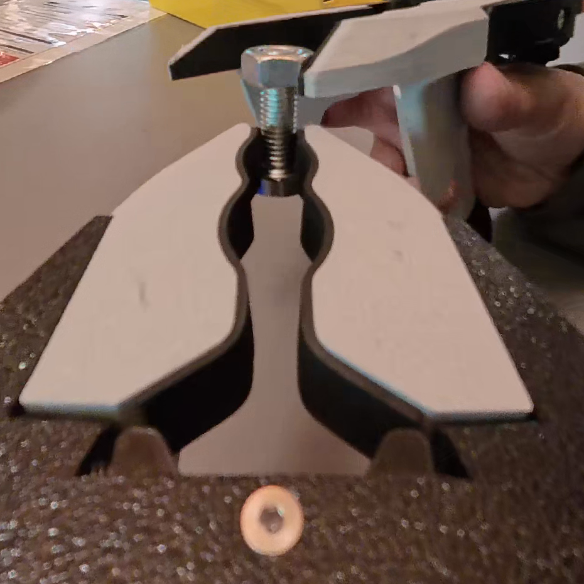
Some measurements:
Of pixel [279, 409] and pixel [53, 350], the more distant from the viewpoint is pixel [279, 409].
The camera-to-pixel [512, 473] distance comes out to 0.064 m.
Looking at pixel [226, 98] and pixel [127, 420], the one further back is pixel [226, 98].
